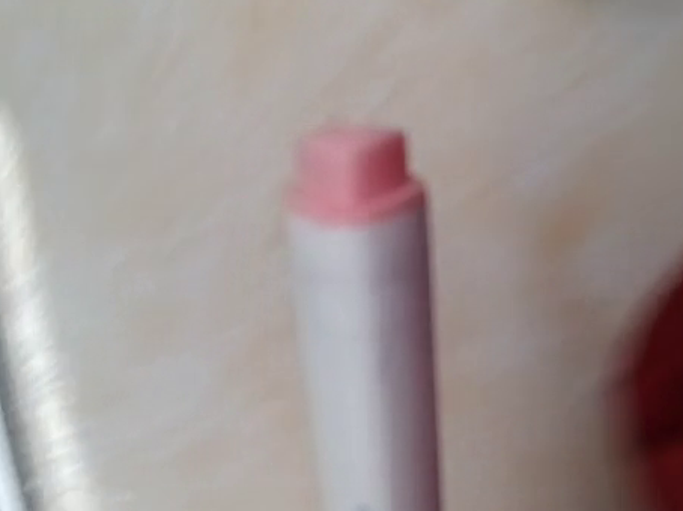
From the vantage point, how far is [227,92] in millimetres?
277

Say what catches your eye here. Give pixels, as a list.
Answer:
- white marker (363,406)

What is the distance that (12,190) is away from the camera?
0.867ft

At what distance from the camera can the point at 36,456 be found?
9.76 inches

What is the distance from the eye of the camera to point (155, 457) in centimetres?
25.1

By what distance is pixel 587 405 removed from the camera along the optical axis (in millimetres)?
267

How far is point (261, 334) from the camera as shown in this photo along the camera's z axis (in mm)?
262

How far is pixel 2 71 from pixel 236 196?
10.2 cm

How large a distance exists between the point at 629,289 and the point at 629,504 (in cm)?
8.0

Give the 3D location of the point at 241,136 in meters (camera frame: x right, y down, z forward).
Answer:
(-0.036, -0.043, 0.274)

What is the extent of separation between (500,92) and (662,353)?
0.117 metres

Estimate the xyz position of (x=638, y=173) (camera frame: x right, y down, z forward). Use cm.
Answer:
(11.5, -3.2, 28.5)

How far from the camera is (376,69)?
0.283m

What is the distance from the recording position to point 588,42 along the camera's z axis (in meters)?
0.293

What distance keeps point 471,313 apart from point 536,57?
0.105 m
